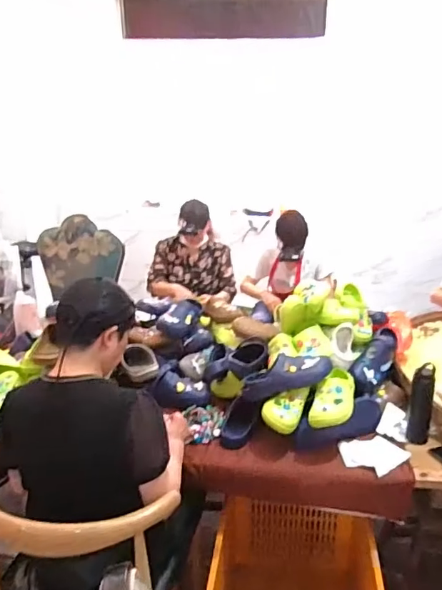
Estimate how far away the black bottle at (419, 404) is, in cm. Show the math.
Edges: (425, 363), (417, 444)
True size ~ 26.8 cm
Size in pixels = sqrt((425 - 417)**2 + (444 - 363)**2) = 81 px
Focal length ~ 480 px
Distance = focal length * true size / size in pixels = 480 * 26.8 / 81 = 158.8 cm
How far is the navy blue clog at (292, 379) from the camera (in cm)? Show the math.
Edges: (241, 393), (332, 363)
True size ~ 31.2 cm
Size in pixels = sqrt((332 - 241)**2 + (393 - 363)**2) = 96 px
Distance = focal length * true size / size in pixels = 480 * 31.2 / 96 = 156.0 cm
